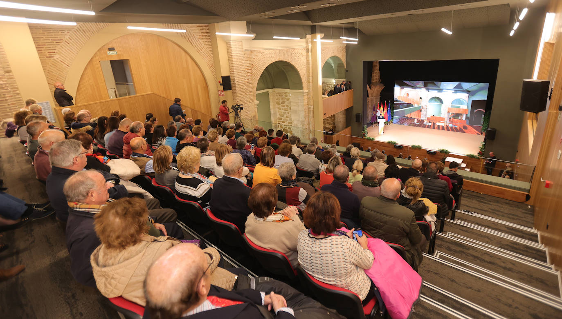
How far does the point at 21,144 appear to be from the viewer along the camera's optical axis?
19.7 ft

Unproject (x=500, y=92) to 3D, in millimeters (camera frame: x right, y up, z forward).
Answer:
(9561, 2905, 12188)

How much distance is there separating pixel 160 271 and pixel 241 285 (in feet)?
2.85

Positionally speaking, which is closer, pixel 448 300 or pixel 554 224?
pixel 448 300

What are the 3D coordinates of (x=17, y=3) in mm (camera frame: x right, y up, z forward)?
(-4617, 2733, 4906)

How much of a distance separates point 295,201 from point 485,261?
2.56m

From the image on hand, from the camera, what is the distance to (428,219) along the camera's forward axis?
144 inches

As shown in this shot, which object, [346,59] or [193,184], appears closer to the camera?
[193,184]

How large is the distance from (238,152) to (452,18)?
11968 mm

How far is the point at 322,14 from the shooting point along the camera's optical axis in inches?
412

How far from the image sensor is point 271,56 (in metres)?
12.7

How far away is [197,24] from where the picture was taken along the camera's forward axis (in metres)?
10.1

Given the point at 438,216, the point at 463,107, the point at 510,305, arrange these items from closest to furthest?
1. the point at 510,305
2. the point at 438,216
3. the point at 463,107

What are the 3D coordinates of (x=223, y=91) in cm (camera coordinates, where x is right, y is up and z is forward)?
(-230, 272, 1120)

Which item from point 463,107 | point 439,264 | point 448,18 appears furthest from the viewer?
point 463,107

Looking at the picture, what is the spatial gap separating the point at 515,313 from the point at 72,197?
4.04 meters

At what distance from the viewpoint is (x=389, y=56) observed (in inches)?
599

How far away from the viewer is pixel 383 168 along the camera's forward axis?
17.4 ft

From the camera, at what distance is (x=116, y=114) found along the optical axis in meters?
6.92

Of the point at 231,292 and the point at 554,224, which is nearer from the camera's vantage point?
the point at 231,292

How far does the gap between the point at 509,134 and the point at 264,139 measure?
12350 millimetres

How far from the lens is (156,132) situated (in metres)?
5.26

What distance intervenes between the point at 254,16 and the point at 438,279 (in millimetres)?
9132
